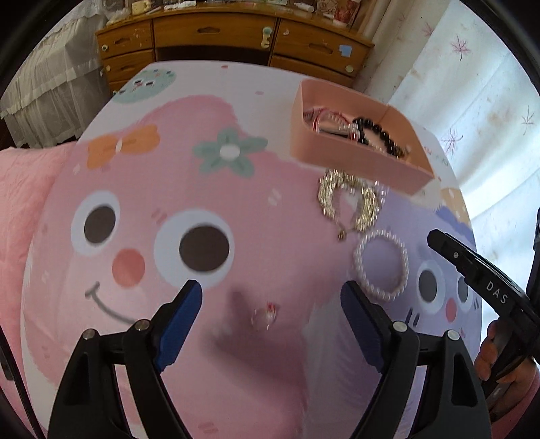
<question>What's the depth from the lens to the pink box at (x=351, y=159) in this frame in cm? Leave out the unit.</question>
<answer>19.5</answer>
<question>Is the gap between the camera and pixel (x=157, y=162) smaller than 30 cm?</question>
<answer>Yes.</answer>
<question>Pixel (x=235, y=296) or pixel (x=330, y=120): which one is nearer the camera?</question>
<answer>pixel (x=235, y=296)</answer>
